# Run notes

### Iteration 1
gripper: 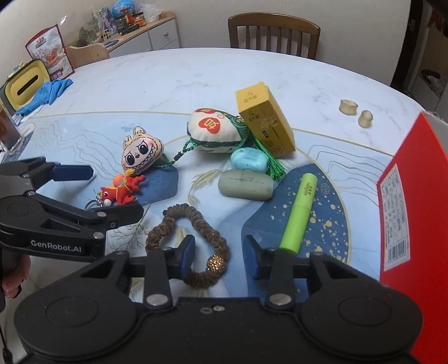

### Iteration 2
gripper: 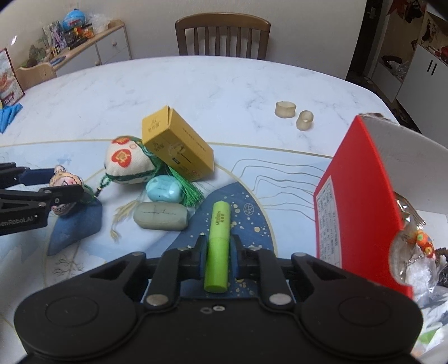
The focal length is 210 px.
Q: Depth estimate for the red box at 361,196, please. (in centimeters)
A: 11.6 centimetres
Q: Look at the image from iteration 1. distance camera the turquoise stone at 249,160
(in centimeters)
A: 19.9 centimetres
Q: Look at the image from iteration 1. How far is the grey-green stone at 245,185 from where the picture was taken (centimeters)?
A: 19.1 centimetres
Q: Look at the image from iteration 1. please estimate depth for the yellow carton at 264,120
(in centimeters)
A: 18.4 centimetres
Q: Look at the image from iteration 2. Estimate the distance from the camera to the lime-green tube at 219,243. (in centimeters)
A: 14.1 centimetres
